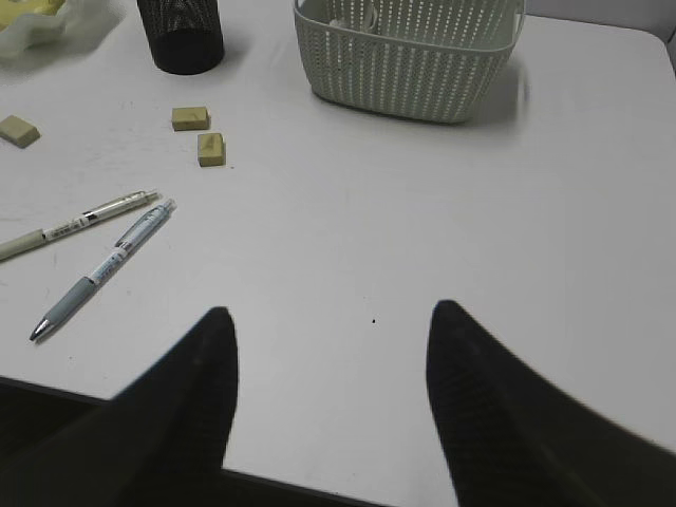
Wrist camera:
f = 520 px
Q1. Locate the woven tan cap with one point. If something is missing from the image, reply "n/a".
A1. n/a

